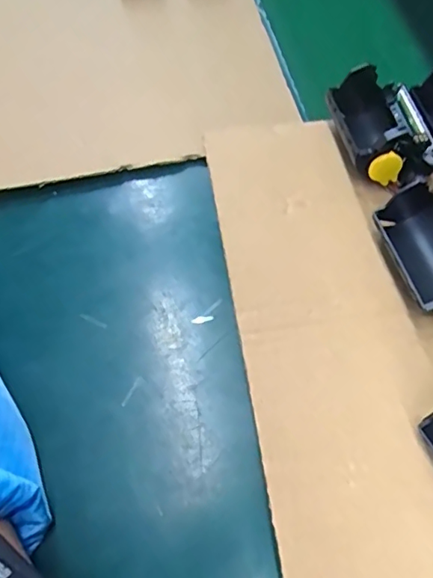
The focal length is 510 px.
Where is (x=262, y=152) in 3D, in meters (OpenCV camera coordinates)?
(0.029, -0.086, 0.317)

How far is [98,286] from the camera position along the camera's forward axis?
1.101 feet

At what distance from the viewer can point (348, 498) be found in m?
0.24

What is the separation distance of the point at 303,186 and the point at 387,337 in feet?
0.34

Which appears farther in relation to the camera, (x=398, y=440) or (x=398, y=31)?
(x=398, y=31)

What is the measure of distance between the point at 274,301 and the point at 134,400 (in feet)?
0.35

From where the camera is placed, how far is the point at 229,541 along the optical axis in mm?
283

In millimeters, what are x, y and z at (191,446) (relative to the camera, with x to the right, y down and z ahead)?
(-14, 89, 299)

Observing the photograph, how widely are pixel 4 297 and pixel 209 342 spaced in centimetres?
13.6

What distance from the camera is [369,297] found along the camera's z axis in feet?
0.92

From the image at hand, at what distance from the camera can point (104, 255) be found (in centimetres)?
34.5

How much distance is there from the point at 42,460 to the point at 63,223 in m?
0.15

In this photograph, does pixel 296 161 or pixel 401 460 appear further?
pixel 296 161

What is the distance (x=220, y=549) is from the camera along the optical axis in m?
0.28

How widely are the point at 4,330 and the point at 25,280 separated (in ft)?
0.11

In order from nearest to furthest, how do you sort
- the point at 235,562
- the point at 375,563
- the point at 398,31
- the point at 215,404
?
the point at 375,563
the point at 235,562
the point at 215,404
the point at 398,31

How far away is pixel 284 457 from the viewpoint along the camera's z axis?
9.68 inches

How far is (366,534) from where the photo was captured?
9.33 inches

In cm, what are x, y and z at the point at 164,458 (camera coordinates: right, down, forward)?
(-2.9, 9.5, 29.6)

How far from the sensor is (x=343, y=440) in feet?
0.83

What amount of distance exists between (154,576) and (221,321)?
141 mm

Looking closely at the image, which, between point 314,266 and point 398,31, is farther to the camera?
point 398,31

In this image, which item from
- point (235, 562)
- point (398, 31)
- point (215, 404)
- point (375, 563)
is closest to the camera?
point (375, 563)
